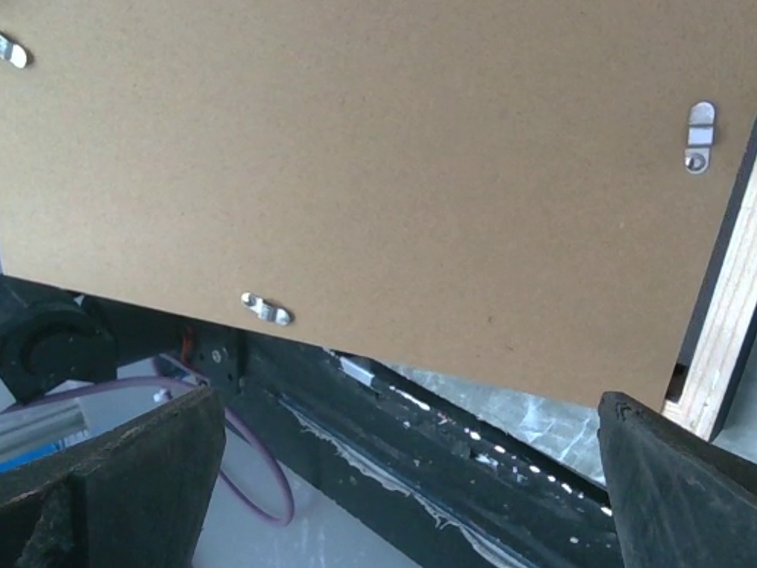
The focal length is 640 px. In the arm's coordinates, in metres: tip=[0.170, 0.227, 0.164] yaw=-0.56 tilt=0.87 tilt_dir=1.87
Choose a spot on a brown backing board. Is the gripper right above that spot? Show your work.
Brown backing board: pixel (368, 144)
Where the gripper would land: (644, 284)
Error right in the picture ≈ -0.090 m
Error up in the picture ≈ 0.047 m
Picture right, in the arm's axes = (cos(yaw), sin(yaw)) = (cos(-0.56), sin(-0.56)) = (0.847, -0.531)
Picture up, in the arm's axes = (-sin(yaw), cos(yaw)) = (0.531, 0.847)
Move = error right × picture right + error up × picture up = -0.090 × (0.847, -0.531) + 0.047 × (0.531, 0.847) = (-0.051, 0.088) m
Target = tip + move = (0.170, 0.227) + (-0.051, 0.088) = (0.119, 0.315) m
Distance to move = √((-0.051)² + 0.088²) = 0.102 m
Lined up (within 0.02 m)? 0.102 ≥ 0.02, so no
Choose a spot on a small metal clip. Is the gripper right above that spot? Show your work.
Small metal clip: pixel (700, 137)
Where the gripper would land: (644, 284)
Error right in the picture ≈ 0.012 m
Error up in the picture ≈ 0.052 m
Picture right, in the arm's axes = (cos(yaw), sin(yaw)) = (cos(-0.56), sin(-0.56)) = (0.847, -0.531)
Picture up, in the arm's axes = (-sin(yaw), cos(yaw)) = (0.531, 0.847)
Move = error right × picture right + error up × picture up = 0.012 × (0.847, -0.531) + 0.052 × (0.531, 0.847) = (0.038, 0.038) m
Target = tip + move = (0.170, 0.227) + (0.038, 0.038) = (0.208, 0.265) m
Distance to move = √(0.038² + 0.038²) = 0.054 m
Lined up (within 0.02 m)? 0.054 ≥ 0.02, so no
